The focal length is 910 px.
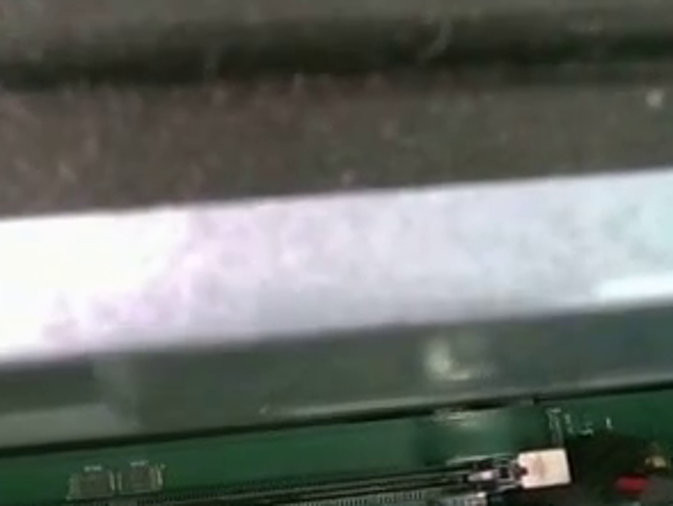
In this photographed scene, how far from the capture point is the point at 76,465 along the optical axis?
0.552 feet

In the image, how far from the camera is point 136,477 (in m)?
0.17

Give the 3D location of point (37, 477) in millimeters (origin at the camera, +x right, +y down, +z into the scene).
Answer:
(-57, 43, 166)

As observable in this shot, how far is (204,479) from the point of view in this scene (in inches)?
6.78

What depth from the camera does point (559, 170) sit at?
0.04 meters

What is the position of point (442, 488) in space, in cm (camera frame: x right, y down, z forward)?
(2.1, 4.7, 17.9)

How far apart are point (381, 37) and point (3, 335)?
0.02 m

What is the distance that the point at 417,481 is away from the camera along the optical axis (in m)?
0.18

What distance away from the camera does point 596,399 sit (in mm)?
193

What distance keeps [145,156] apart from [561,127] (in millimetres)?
16

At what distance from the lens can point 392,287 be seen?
0.03m

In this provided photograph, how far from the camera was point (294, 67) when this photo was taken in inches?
1.35

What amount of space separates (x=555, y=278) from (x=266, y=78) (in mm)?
13

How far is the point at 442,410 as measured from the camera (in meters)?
0.18

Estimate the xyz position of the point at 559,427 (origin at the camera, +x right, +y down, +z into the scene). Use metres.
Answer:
(0.046, 0.036, 0.189)

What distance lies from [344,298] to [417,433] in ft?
0.51
